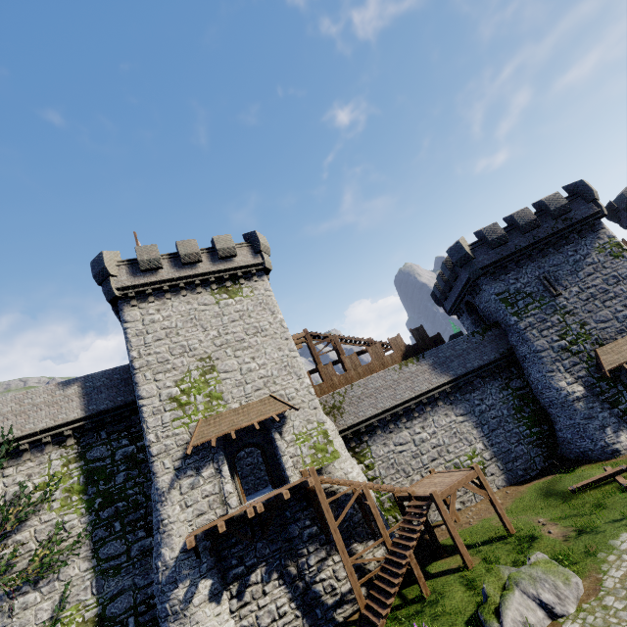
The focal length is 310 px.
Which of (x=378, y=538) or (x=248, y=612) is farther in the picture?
(x=378, y=538)

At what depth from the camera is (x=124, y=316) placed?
19406 millimetres

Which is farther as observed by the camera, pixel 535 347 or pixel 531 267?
pixel 531 267

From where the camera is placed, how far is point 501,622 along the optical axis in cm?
1026

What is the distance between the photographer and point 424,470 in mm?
21016

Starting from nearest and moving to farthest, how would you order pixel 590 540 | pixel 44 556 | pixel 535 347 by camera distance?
pixel 590 540 < pixel 44 556 < pixel 535 347

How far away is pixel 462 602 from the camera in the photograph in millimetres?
12422

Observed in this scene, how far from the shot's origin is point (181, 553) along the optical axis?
47.6 ft

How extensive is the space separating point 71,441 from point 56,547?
5.05 meters

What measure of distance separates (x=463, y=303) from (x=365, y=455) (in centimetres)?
1713

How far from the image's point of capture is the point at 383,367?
78.5 feet

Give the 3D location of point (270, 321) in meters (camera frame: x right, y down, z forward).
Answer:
(-2.97, 0.58, 21.81)

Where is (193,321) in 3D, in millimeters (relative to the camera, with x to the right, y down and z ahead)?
(-7794, 541, 20359)

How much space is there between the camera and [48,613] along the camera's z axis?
48.4 feet

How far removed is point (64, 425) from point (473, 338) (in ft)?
91.5

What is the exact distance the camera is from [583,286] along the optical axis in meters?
22.6

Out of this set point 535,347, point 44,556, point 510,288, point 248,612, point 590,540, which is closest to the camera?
point 590,540

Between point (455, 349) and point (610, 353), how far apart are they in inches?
370

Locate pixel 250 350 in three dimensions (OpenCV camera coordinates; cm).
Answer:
(-412, 239, 2042)

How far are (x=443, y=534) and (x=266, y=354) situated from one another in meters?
14.6

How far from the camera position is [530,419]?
22.5 meters

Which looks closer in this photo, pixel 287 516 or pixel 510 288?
pixel 287 516

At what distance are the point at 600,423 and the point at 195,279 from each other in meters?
27.7
